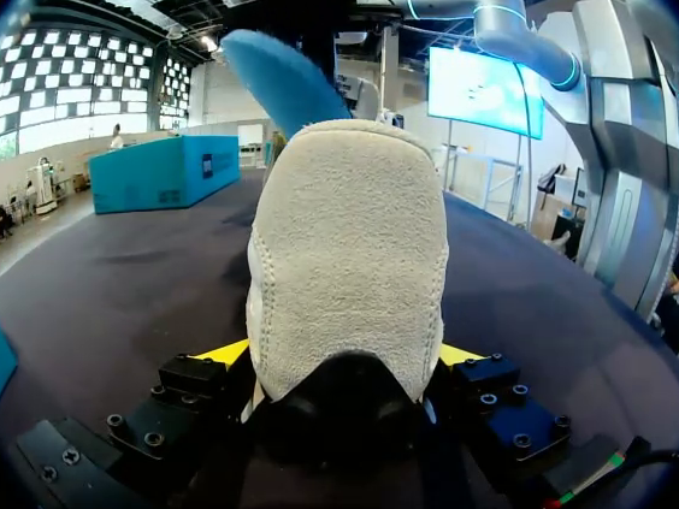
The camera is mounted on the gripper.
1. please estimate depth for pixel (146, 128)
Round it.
Around 399 cm.
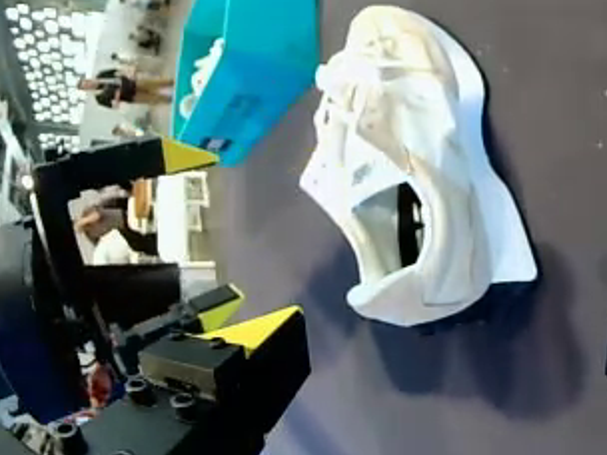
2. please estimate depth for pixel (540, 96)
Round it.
Around 24 cm.
